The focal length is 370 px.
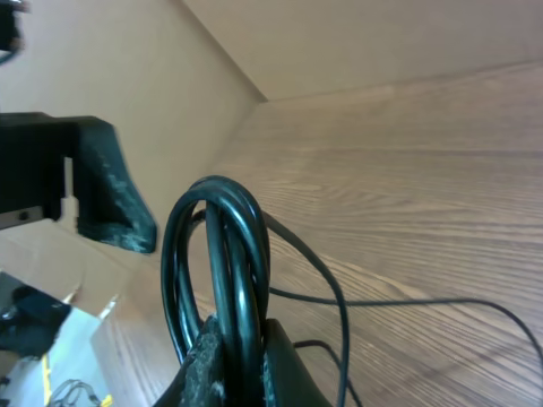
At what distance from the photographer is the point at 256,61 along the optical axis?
95.8 cm

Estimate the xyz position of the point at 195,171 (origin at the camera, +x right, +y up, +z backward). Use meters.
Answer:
(-0.220, 0.093, -1.048)

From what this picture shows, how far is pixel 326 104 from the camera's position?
0.848 m

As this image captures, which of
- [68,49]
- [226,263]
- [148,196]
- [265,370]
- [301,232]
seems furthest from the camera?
[148,196]

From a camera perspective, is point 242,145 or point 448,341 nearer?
point 448,341

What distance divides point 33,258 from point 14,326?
2.778m

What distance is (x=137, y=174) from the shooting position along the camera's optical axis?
3.130ft

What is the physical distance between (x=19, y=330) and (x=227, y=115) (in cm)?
300.8

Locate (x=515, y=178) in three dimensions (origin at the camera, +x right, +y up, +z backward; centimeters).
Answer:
(29.2, 3.1, -45.0)

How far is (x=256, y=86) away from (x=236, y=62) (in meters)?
0.088

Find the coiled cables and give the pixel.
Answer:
(220,244)

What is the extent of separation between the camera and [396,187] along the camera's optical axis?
1.843ft

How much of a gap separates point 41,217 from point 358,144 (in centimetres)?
57.7

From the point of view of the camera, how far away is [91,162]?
0.599 ft

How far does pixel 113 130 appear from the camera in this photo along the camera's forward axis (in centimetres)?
19.2

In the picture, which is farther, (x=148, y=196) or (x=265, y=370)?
(x=148, y=196)

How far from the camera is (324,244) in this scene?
0.590 meters

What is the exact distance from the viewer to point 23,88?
2.591 ft
